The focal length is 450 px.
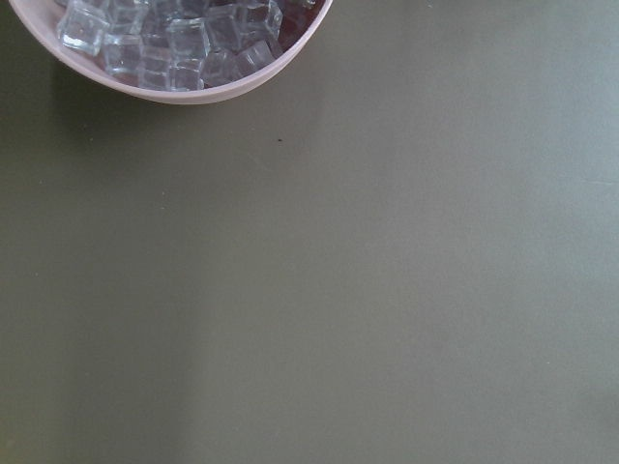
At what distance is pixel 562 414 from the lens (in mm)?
363

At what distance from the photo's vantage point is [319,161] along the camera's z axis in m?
0.351

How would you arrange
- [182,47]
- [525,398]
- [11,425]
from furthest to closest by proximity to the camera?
[525,398] → [11,425] → [182,47]

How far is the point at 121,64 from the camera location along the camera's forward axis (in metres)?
0.291

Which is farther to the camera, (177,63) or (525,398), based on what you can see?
(525,398)

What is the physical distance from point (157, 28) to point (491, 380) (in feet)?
1.172

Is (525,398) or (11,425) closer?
(11,425)

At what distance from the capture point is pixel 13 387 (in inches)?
12.99

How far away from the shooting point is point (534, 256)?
36.3 cm

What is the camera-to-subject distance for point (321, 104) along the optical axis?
0.352 m

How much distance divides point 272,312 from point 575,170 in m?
0.274

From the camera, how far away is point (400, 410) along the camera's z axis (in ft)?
1.156

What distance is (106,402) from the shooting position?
0.335 meters

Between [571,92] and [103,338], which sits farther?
[571,92]

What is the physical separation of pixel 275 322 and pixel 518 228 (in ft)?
0.690

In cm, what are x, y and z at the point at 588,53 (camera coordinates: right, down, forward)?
(23.2, -14.8, 37.1)

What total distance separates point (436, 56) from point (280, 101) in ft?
0.431

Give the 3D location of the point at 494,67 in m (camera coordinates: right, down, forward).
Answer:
(0.150, -0.133, 0.364)

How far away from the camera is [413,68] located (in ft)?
1.178

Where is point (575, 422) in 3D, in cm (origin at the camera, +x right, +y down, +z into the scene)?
(21.7, 15.7, 36.4)

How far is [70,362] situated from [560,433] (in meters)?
0.390

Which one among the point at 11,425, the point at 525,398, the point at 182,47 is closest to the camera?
the point at 182,47

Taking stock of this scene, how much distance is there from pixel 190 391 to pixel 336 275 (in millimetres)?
142
